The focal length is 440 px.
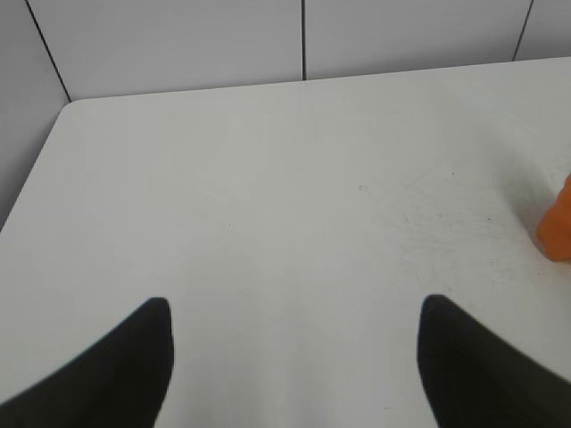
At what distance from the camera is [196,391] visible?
0.348 m

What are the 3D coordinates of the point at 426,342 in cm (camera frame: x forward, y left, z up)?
(11.2, -3.5, -3.6)

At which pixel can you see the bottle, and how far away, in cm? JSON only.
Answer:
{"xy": [558, 230], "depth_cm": 40.3}

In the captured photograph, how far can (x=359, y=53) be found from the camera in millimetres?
677

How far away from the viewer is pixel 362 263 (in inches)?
17.27

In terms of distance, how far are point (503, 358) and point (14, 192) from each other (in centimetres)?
61.8

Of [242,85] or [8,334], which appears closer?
[8,334]

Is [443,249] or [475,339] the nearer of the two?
[475,339]

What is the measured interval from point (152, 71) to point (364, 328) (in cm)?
50.0

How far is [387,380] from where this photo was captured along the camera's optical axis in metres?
0.353

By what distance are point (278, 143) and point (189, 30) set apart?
0.218 m

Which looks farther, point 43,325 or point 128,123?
point 128,123

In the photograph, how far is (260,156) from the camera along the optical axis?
564mm

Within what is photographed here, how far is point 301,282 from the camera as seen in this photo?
424 mm

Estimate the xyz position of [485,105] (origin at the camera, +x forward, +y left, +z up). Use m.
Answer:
(0.622, -0.279, 0.136)

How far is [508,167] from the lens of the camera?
1.731 feet

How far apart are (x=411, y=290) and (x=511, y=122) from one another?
1.037 feet

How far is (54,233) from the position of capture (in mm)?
474
